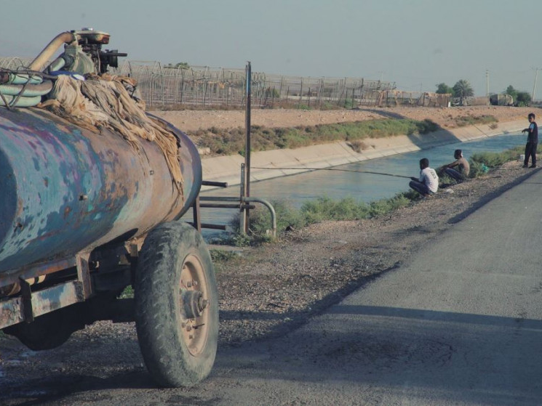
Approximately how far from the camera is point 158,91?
51.5 meters

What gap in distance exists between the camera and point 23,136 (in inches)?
157

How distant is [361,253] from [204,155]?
23239 millimetres

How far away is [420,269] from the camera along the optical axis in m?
9.37

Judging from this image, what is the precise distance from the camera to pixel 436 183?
19145mm

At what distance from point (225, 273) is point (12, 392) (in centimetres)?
468

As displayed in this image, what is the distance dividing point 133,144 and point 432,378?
106 inches

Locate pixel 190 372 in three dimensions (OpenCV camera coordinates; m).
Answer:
(-0.53, 1.12, 5.08)

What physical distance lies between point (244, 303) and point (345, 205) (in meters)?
10.5

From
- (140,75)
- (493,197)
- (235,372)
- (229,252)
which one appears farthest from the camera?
(140,75)

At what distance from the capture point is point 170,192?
238 inches

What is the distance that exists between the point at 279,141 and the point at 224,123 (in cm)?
426

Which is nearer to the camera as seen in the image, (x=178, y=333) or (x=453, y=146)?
(x=178, y=333)

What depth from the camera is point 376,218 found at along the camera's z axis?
15.9 meters

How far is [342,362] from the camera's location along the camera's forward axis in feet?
19.3

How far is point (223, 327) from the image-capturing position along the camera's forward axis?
23.4 feet

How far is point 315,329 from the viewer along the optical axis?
6806mm

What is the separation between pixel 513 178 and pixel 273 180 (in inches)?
463

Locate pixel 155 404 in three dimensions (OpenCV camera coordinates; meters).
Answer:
(-0.74, 1.29, 4.94)

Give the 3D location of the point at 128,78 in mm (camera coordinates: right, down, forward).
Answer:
(-1192, -1048, 6471)

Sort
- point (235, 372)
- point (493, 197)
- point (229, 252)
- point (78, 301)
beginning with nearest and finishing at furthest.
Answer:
1. point (78, 301)
2. point (235, 372)
3. point (229, 252)
4. point (493, 197)

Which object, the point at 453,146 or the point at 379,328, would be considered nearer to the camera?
the point at 379,328

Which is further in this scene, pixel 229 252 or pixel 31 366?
pixel 229 252
